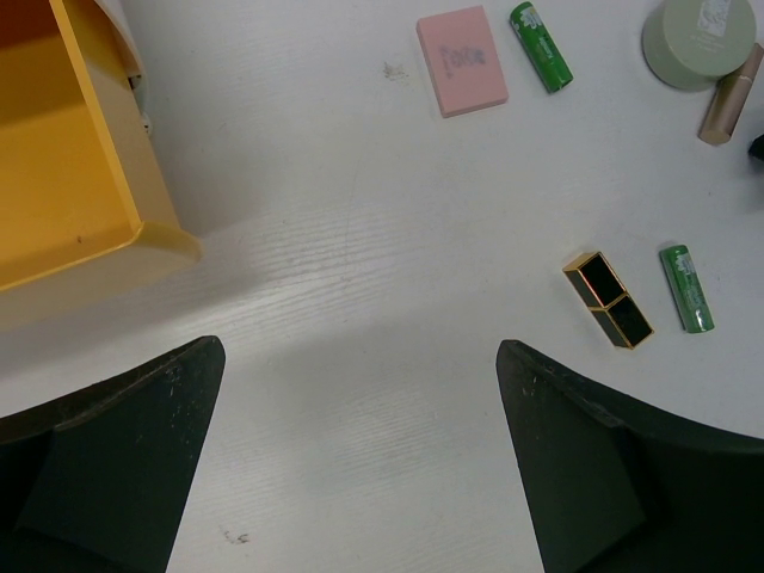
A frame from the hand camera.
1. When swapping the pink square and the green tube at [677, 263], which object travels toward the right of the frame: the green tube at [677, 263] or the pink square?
the pink square
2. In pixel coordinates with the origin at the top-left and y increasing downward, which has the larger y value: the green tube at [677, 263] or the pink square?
the green tube
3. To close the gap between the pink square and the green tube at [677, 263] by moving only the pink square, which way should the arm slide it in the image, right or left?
right
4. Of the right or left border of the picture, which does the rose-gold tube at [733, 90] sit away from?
left
